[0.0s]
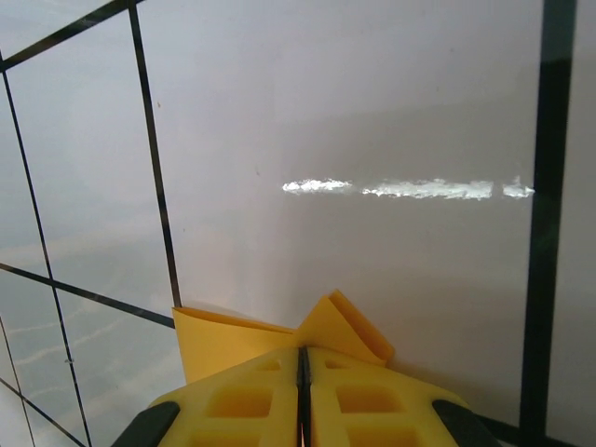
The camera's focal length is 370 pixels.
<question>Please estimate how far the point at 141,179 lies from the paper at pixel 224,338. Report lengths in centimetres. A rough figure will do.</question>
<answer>Looks like 6 cm.</answer>
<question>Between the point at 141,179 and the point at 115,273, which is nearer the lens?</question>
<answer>The point at 141,179 is in front.</answer>
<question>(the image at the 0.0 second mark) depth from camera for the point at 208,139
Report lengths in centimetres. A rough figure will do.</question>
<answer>Its depth is about 10 cm.</answer>
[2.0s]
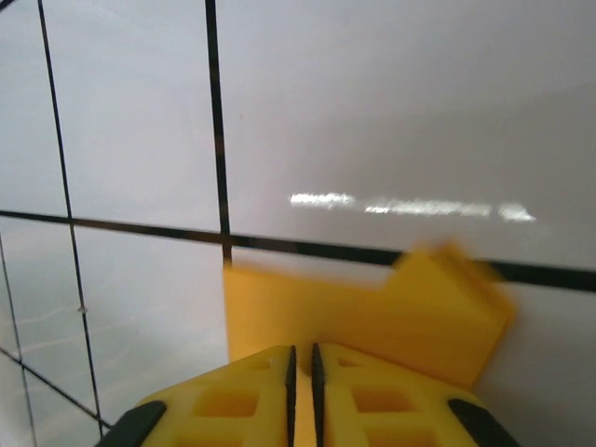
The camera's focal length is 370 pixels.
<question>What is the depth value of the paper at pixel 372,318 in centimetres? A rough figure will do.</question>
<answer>8 cm or so.</answer>
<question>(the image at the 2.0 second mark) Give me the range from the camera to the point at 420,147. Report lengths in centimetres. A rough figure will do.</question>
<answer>Roughly 7 cm from the viewpoint.</answer>
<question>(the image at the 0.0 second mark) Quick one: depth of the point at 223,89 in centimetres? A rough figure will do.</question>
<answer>The point at 223,89 sits about 9 cm away.</answer>
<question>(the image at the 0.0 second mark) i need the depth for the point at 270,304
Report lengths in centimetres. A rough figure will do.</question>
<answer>It's roughly 10 cm from the lens.</answer>
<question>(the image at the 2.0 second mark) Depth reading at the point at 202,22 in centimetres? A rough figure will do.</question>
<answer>Approximately 10 cm.</answer>
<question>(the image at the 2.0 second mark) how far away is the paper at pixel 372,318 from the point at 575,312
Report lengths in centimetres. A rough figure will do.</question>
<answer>4 cm or so.</answer>
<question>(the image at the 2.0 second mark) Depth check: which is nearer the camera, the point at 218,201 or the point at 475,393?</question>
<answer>The point at 475,393, it seems.</answer>
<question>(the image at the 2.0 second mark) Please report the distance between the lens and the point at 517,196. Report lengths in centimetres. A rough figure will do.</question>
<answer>Looks like 6 cm.</answer>
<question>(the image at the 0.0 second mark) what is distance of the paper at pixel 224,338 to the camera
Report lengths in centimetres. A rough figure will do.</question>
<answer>11 cm or so.</answer>
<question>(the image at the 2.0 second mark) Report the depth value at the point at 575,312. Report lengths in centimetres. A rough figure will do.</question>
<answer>The depth is 6 cm.</answer>
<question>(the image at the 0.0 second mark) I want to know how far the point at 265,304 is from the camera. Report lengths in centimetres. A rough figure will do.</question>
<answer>Depth: 10 cm.</answer>
